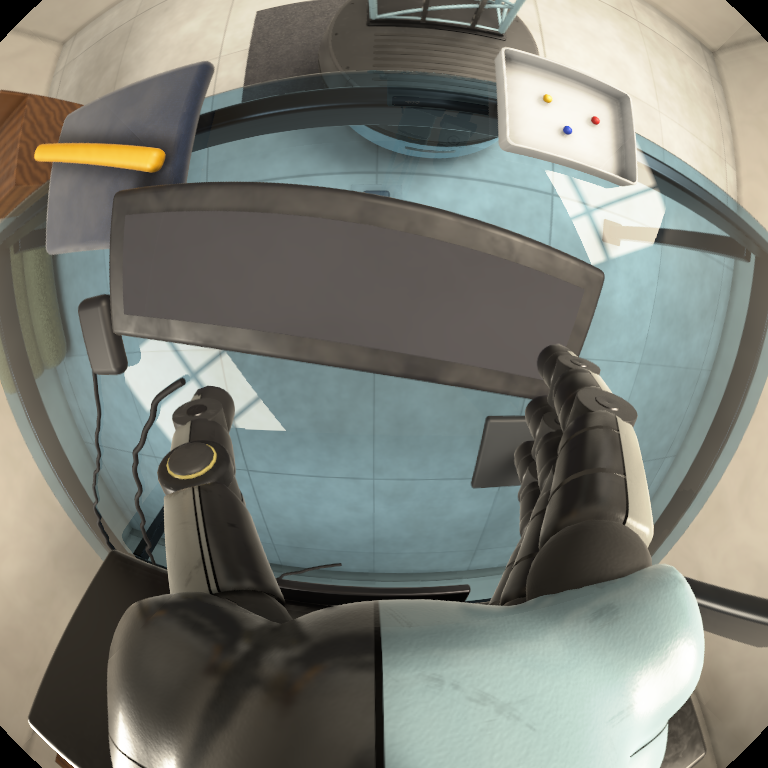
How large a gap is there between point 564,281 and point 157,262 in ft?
1.262

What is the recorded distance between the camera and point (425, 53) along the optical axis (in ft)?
1.388

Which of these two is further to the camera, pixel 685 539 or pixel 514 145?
pixel 685 539

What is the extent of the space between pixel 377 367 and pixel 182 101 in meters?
0.351

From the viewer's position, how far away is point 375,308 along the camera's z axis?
0.839 ft

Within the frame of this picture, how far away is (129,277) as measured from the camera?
22.2cm

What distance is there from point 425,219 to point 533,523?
0.750 ft

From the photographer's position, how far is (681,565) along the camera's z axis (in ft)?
3.437

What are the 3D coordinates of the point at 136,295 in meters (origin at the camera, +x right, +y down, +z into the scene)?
(-0.247, -0.088, 0.231)

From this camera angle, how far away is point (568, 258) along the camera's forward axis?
242mm

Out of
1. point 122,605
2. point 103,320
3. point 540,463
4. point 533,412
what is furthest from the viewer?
point 122,605

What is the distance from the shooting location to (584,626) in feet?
0.078

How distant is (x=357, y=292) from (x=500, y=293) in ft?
0.411

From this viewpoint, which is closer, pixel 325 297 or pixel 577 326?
pixel 325 297

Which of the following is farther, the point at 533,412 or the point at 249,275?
the point at 249,275

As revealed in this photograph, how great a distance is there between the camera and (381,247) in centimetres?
23.3

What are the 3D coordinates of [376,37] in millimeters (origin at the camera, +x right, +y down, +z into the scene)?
(-18, -826, 401)

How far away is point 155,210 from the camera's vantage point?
200 millimetres

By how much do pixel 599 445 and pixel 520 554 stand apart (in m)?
0.041

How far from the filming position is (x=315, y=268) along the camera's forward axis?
0.780 feet

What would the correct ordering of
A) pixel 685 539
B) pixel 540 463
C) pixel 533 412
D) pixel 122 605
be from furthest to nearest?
pixel 685 539 → pixel 122 605 → pixel 533 412 → pixel 540 463

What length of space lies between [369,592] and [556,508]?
59.5cm

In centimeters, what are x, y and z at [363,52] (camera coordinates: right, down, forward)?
(-4.8, -77.9, 42.5)
